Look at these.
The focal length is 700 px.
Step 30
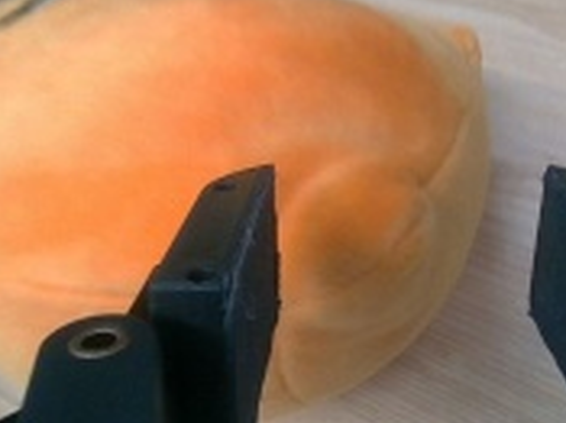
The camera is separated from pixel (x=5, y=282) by 5.9 in.
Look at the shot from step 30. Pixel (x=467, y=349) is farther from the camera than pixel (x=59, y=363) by 4.9 in.
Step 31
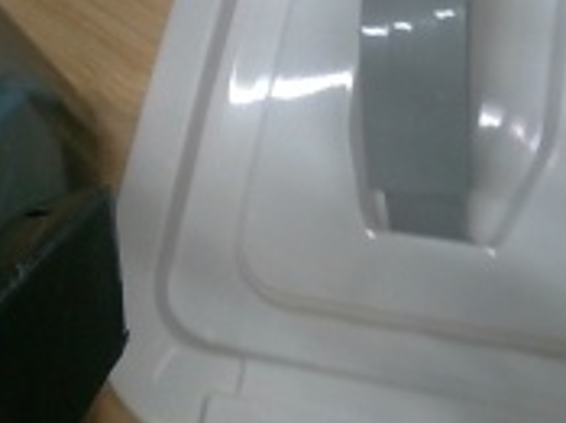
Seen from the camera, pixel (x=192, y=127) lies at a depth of 8.0 in.
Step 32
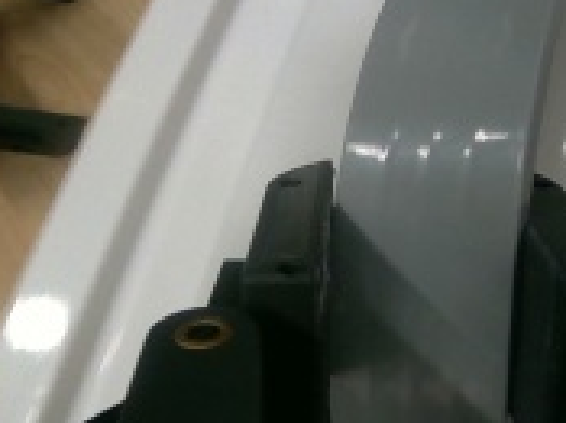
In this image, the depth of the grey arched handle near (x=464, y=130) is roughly 3.4 in.
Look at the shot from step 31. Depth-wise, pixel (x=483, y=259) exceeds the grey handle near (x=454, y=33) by 1.1 in.
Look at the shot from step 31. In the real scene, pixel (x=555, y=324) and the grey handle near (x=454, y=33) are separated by 2.9 in, point to point.
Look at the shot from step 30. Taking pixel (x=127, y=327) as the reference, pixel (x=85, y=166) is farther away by 3.1 in.
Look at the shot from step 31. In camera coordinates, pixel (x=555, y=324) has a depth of 6.4 in.
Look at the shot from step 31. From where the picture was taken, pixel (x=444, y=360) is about 6.6 in away.
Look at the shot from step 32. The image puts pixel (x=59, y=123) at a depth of 12.0 in.
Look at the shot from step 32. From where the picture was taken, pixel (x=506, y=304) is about 3.2 in away.
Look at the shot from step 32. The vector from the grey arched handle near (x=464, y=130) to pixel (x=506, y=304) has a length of 0.9 in.
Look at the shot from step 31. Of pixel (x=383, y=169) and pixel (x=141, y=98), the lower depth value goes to pixel (x=383, y=169).
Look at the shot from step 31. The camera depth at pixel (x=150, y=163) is 7.9 in.
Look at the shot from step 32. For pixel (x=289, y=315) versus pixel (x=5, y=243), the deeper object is pixel (x=5, y=243).
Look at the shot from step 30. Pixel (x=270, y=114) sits 6.1 in from the camera.
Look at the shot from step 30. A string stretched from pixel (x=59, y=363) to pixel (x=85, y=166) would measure 3.5 in.
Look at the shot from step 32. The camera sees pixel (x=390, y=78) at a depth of 3.6 in.
